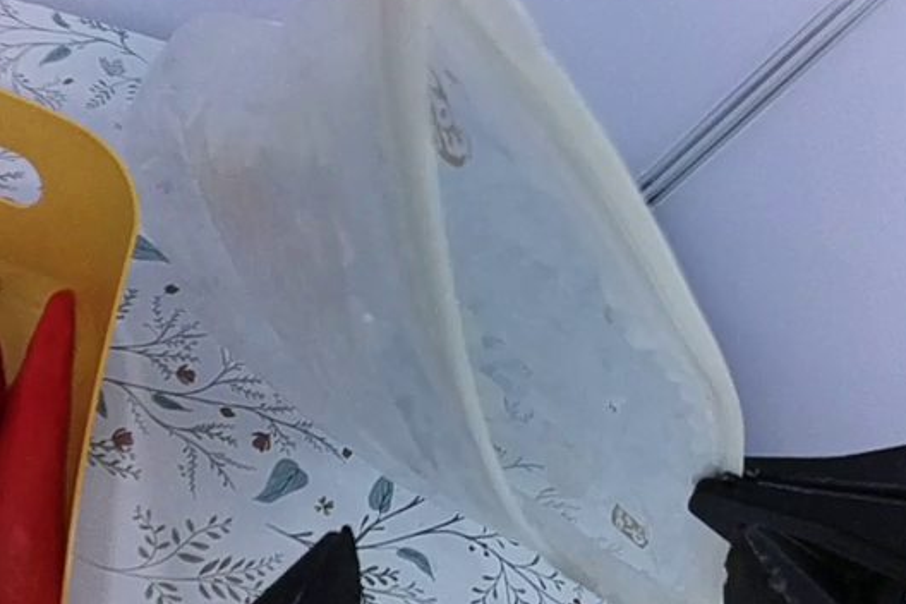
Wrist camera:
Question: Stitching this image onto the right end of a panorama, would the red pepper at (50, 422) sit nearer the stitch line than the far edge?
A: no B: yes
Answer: B: yes

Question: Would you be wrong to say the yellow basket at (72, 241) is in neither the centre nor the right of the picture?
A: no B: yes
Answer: A: no

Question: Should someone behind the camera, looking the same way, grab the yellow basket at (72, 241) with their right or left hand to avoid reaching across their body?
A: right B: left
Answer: B: left

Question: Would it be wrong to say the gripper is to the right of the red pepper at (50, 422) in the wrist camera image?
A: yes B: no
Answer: B: no

